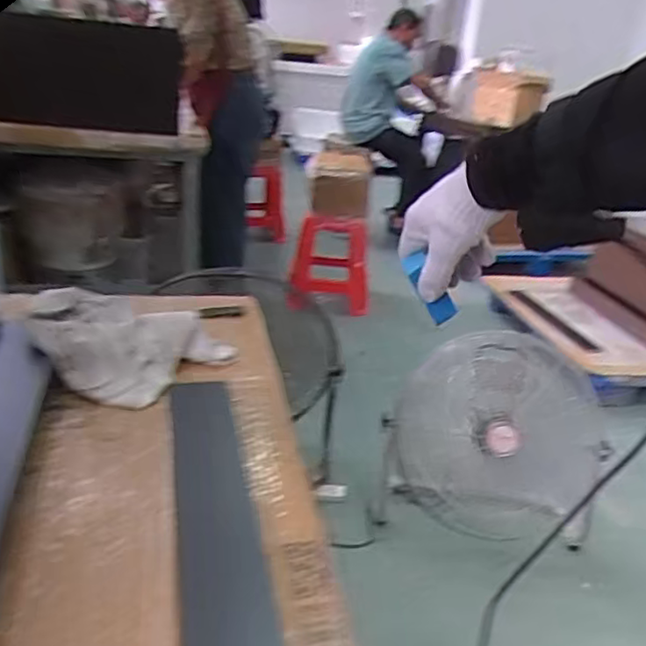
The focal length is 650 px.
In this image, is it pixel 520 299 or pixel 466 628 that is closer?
pixel 466 628

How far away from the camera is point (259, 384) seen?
0.694 meters

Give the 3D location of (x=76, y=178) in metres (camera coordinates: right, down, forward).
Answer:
(-0.708, -0.415, 1.867)

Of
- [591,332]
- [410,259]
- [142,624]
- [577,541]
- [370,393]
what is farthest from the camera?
[591,332]

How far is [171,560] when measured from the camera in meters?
0.456

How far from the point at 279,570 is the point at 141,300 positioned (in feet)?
1.507

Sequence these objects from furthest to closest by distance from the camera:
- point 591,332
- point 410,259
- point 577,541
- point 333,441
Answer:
point 591,332
point 333,441
point 577,541
point 410,259

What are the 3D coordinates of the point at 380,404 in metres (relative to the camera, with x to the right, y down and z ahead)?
(0.187, 0.264, 2.110)

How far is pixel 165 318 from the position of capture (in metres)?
0.689

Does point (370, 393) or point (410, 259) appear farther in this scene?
point (370, 393)

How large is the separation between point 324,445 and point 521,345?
0.608 m

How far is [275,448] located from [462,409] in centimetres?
104.0

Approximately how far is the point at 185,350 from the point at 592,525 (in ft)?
4.274

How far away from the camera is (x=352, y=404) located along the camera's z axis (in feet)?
6.869

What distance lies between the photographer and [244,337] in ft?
2.557

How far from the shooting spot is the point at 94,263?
2.004 m

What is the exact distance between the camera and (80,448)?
1.823 ft

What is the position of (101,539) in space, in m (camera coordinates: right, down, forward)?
(-0.162, 0.159, 0.476)

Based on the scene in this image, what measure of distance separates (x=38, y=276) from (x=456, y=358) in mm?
1232

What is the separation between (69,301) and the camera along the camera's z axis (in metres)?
0.665

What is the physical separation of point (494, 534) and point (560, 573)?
6.79 inches

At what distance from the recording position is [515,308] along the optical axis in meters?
2.658
